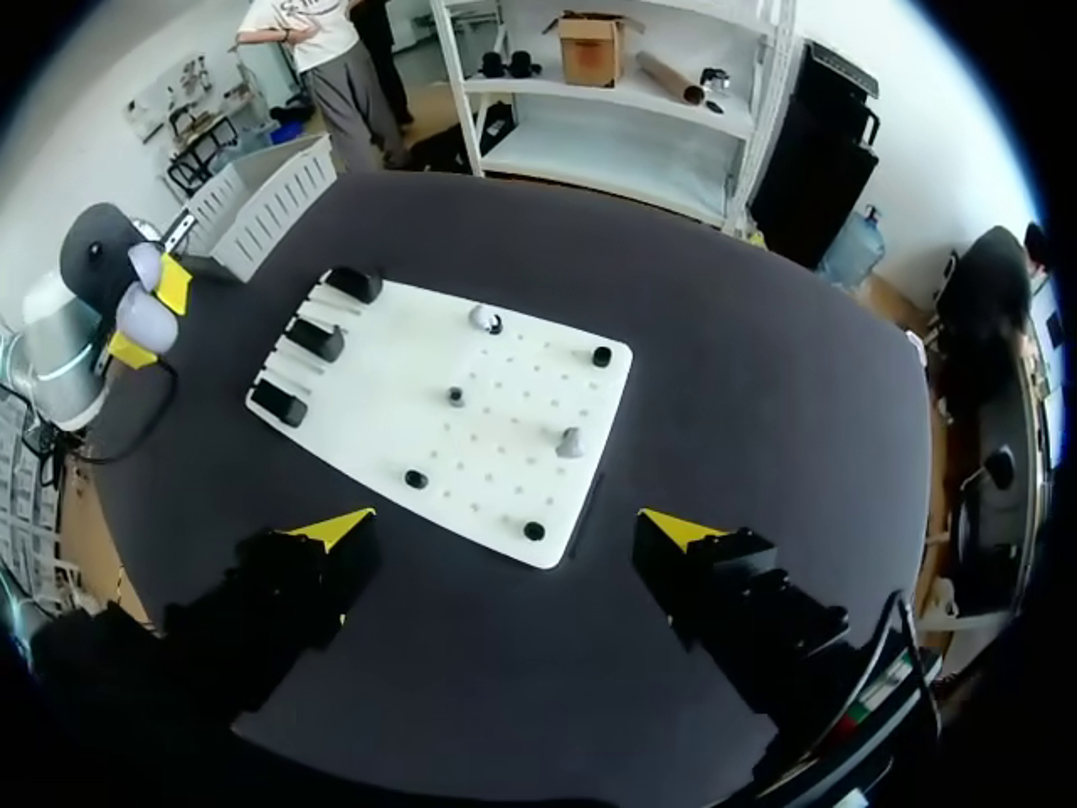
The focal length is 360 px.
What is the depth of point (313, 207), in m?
0.386
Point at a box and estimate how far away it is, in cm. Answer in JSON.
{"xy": [251, 202], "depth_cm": 29.3}
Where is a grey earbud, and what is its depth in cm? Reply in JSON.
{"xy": [571, 441], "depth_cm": 21.1}
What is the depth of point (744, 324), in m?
0.249
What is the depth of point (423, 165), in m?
1.441
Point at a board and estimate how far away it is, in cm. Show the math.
Pixel: (505, 455)
Edges: (394, 502), (474, 302)
Size in the image = sqrt((474 - 394)**2 + (502 - 302)**2) = 215 px
Actual size ~ 14.2 cm
Distance = focal length * actual size / size in the image = 360 * 14.2 / 215 = 23.8 cm
